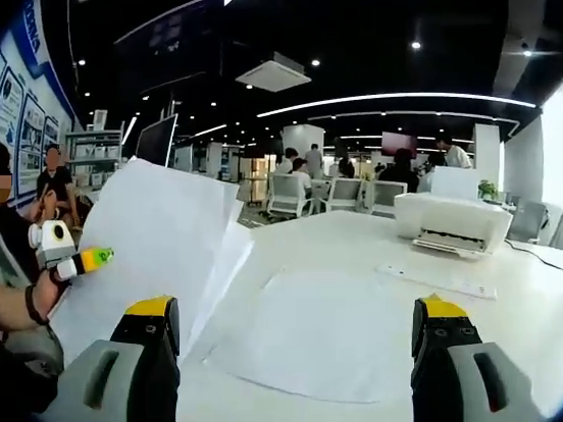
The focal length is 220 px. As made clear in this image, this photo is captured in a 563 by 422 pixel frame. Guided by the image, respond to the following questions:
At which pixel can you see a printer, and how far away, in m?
(451, 221), 0.527 m

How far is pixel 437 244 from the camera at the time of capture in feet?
1.66

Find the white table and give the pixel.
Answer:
[540, 313]

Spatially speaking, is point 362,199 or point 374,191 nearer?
point 374,191

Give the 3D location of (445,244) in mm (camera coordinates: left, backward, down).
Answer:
(-496, -512, 107)

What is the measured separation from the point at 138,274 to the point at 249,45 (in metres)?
3.39

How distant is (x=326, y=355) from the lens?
207 mm

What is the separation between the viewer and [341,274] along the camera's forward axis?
420mm

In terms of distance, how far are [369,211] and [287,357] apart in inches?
101.30

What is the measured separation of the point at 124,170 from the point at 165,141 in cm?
41.9

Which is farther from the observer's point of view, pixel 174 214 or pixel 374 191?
pixel 374 191

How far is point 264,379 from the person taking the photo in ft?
0.56

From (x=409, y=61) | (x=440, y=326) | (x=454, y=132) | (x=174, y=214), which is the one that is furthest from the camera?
(x=454, y=132)

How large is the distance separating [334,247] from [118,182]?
1.745ft

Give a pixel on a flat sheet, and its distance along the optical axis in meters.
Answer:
(321,330), 0.253 meters

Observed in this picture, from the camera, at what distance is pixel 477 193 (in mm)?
616

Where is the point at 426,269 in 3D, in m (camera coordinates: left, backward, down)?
(-0.338, -0.408, 0.142)

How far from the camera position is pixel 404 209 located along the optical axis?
2.052 feet

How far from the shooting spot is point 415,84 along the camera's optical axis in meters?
2.96

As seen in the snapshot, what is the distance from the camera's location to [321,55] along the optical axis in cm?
270.6
